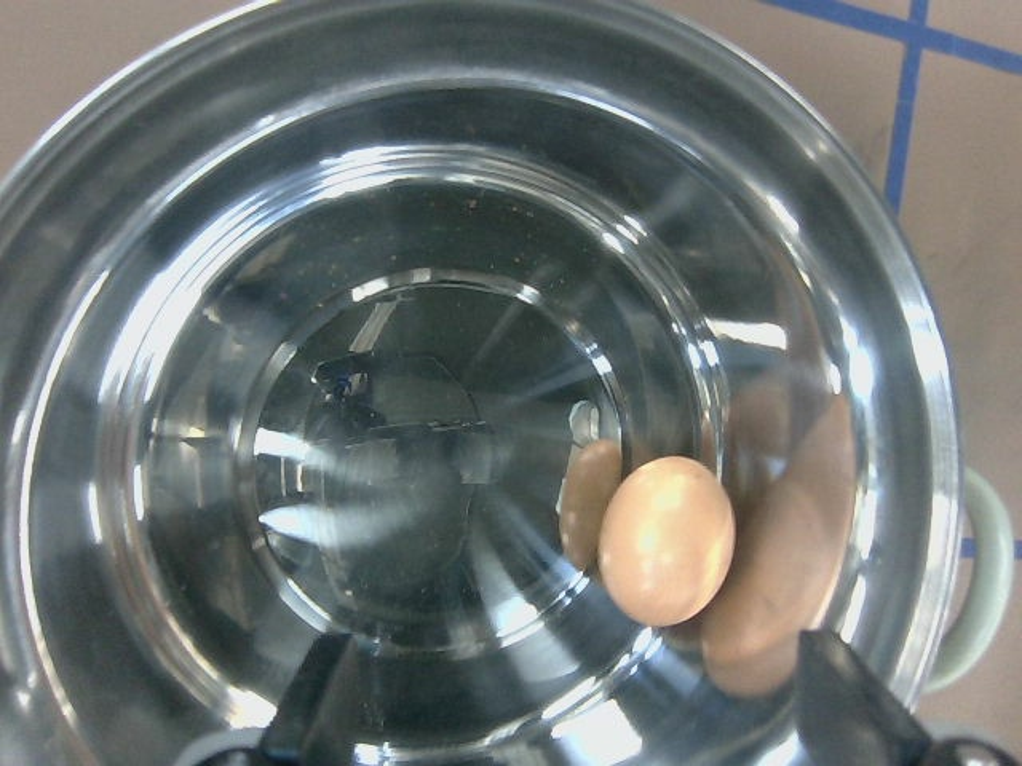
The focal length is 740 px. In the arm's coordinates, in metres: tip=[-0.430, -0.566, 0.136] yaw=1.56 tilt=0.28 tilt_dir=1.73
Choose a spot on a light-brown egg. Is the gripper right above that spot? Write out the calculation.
Light-brown egg: at (668, 525)
Going straight down, the gripper lands at: (472, 534)
Error right in the picture ≈ 0.055 m
Error up in the picture ≈ 0.009 m
Picture right, in the arm's axes = (cos(yaw), sin(yaw)) = (cos(1.56), sin(1.56)) = (0.011, 1.000)
Picture up, in the arm's axes = (-sin(yaw), cos(yaw)) = (-1.000, 0.011)
Move = error right × picture right + error up × picture up = 0.055 × (0.011, 1.000) + 0.009 × (-1.000, 0.011) = (-0.008, 0.055) m
Target = tip + move = (-0.430, -0.566) + (-0.008, 0.055) = (-0.438, -0.511) m
Distance to move = √((-0.008)² + 0.055²) = 0.056 m
Lined up (within 0.02 m)? 0.056 ≥ 0.02, so no
